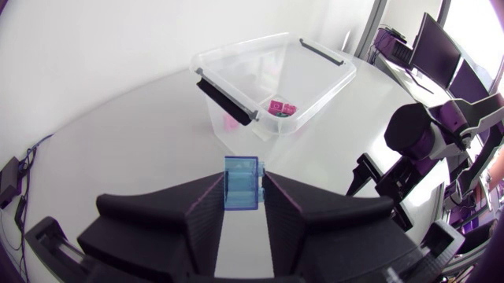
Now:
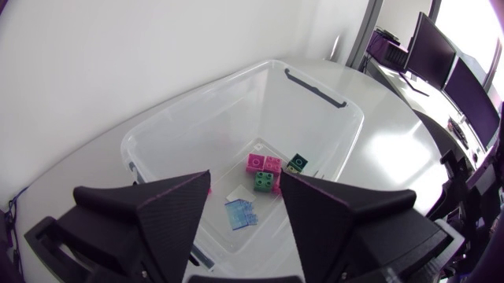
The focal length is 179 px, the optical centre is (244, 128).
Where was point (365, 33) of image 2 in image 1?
[371, 28]
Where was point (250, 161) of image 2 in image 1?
[272, 105]
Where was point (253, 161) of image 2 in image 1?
[274, 105]
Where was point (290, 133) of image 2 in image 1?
[302, 87]
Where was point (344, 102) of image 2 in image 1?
[342, 61]
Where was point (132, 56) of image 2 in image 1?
[180, 23]
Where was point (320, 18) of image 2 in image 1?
[332, 13]
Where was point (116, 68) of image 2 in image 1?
[165, 31]
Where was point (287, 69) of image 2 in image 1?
[301, 39]
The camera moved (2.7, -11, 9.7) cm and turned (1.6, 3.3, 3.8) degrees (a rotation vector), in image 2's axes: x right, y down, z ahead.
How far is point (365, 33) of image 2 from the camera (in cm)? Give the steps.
Same point in image 1: (371, 28)
Lens distortion: too large to triangulate
Estimated depth ~ 64.4 cm
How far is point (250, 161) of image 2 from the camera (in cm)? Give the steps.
Same point in image 1: (272, 105)
Lens distortion: small
With the camera's turn undone = (272, 105) rotated by (-1.6, -3.3, -3.8) degrees = (260, 109)
Disparity in y = 109 - 161 = -52 px
Pixels from centre = 109 - 128 = -19 px
Depth = (focal length * move down - pixels from centre * move ahead) / disparity = (179 * (-11) - (-19) * 9.7) / (-52) = (-1969 - (-184.3)) / (-52) = -1784.7 / (-52) = 34.3 cm
